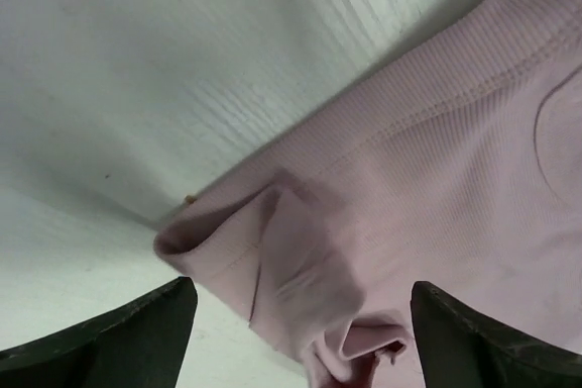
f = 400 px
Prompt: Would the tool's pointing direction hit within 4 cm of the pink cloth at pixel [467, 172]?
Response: no

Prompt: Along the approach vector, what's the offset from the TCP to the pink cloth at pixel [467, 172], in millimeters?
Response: Around 52 mm to go.

